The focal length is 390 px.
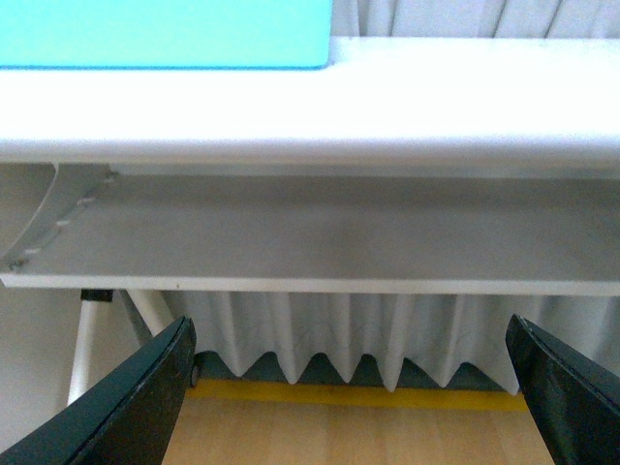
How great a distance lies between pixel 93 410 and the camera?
0.219 ft

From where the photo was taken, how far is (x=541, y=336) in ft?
0.289

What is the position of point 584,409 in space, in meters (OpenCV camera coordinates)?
(0.054, 0.033, 0.075)

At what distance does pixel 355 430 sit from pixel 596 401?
825mm

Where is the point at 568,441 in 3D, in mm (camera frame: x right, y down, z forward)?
(53, 42, 79)

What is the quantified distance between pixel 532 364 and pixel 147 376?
0.084 meters

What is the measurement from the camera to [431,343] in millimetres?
868

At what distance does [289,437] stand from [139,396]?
0.828m

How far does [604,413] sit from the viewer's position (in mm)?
70

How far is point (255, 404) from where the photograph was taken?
848 millimetres

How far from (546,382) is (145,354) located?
87 mm

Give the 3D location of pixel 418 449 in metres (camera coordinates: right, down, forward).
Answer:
(0.219, 0.427, 0.776)

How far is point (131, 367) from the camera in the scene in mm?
78

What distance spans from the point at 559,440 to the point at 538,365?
0.015 m

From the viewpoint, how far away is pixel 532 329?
3.56 inches

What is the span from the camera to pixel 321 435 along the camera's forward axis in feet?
2.640

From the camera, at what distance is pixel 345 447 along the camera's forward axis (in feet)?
2.580
